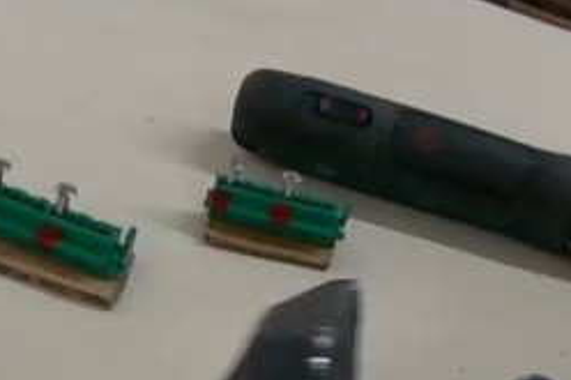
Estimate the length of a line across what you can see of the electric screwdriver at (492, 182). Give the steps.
Actual span ≈ 3.5 cm
Opposite edges: (479, 227), (506, 139)
Span in pixels = √((506 - 479)² + (227 - 139)²) = 92 px
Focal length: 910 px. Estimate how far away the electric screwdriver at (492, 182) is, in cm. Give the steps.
Depth = focal length · actual span / span in pixels = 910 · 3.5 / 92 = 34.6 cm
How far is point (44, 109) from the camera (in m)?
0.33
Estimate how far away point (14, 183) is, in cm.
28.5
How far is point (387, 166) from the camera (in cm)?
33.7
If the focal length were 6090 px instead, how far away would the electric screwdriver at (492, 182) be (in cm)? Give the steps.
Depth = focal length · actual span / span in pixels = 6090 · 3.5 / 92 = 231.7 cm
